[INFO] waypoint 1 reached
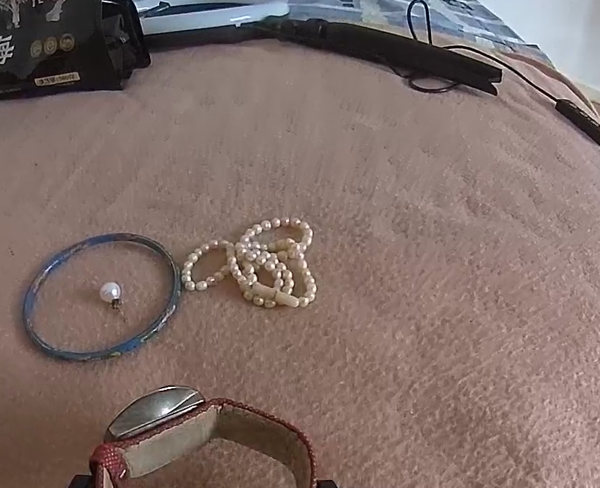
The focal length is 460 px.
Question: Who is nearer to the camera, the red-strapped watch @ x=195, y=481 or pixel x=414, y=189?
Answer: the red-strapped watch @ x=195, y=481

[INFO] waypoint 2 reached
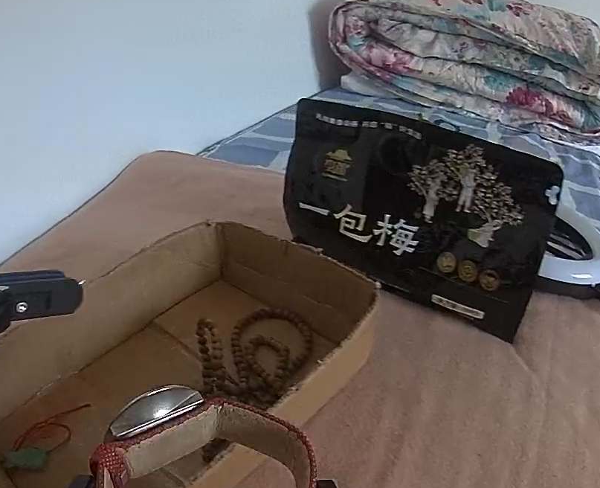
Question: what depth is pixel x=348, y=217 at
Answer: 402mm

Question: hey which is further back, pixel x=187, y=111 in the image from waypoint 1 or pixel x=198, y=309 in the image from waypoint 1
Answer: pixel x=187, y=111 in the image from waypoint 1

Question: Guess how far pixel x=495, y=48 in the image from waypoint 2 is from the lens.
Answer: 937mm

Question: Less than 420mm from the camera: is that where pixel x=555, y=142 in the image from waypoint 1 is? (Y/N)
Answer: Y

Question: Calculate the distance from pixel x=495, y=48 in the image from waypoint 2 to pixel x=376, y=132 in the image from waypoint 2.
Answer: 784mm

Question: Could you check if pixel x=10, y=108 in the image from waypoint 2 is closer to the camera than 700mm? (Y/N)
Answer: Y

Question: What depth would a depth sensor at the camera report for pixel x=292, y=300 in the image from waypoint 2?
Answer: 361mm

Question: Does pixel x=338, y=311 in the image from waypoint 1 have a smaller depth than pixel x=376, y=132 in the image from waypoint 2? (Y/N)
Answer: Y

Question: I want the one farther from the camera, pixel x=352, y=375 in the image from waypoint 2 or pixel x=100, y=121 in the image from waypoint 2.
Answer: pixel x=100, y=121 in the image from waypoint 2

